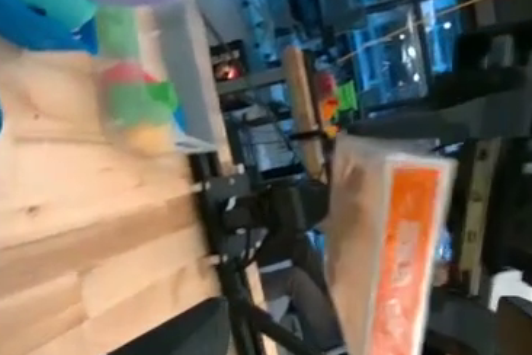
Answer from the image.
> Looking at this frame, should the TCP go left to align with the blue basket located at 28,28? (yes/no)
Yes
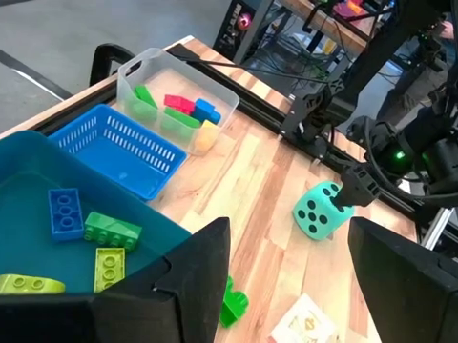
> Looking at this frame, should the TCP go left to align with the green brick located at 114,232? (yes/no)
Yes
